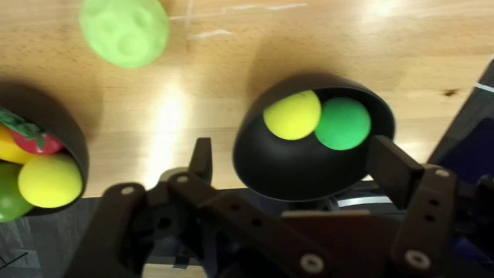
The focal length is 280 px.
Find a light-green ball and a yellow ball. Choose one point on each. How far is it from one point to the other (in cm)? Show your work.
Light-green ball: pixel (125, 33), depth ≈ 20.7 cm
Yellow ball: pixel (292, 116), depth ≈ 28.4 cm
Offset across the image ≈ 14.5 cm
Depth offset = 28.4 - 20.7 = 7.7 cm
Distance = sqrt(offset across the image^2 + depth offset^2) = sqrt(14.5^2 + 7.7^2) = 16.4 cm
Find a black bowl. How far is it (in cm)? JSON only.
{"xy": [301, 170], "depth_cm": 37.1}
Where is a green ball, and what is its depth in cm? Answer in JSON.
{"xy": [342, 123], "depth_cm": 29.5}
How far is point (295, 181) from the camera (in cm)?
36.1
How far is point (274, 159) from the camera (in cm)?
36.2
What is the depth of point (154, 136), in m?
0.35
